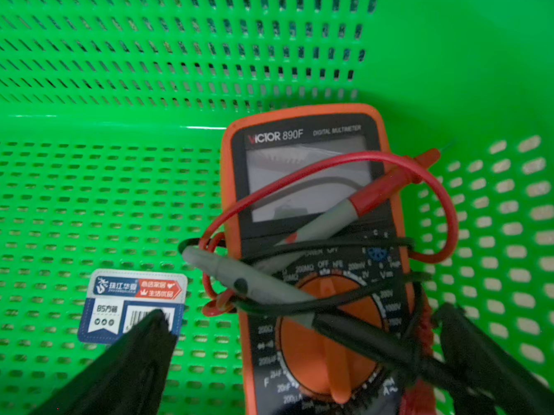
Do you know how far the fingertips are from the basket near (82,202)? Use inches.
About 6.4 inches.
What distance along the pointing axis separates the jaws from the orange multimeter near (311,188)? Use inches.
About 1.8 inches.
Estimate the left/right move needed to align the gripper with the orange multimeter near (311,188). Use inches.
0.1 inches right.
